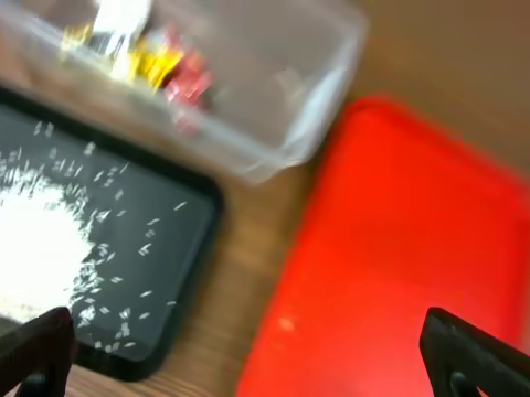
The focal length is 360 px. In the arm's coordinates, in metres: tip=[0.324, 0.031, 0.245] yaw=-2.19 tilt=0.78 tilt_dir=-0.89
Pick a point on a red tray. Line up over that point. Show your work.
Red tray: pixel (419, 237)
Where the gripper would land: (180, 311)
Gap right in the image ≈ 0.270 m
Gap up in the image ≈ 0.083 m
Image right, in the arm's axes = (cos(yaw), sin(yaw)) = (cos(-2.19), sin(-2.19)) = (-0.580, -0.814)
Image up, in the arm's axes = (-sin(yaw), cos(yaw)) = (0.814, -0.580)
Move = gap right · image right + gap up · image up = 0.270 · (-0.580, -0.814) + 0.083 · (0.814, -0.580) = (-0.089, -0.268) m
Target = tip + move = (0.324, 0.031) + (-0.089, -0.268) = (0.235, -0.237) m
Length of the move = √((-0.089)² + (-0.268)²) = 0.282 m
Lined up before moving (within 0.02 m)? 0.282 ≥ 0.02, so no
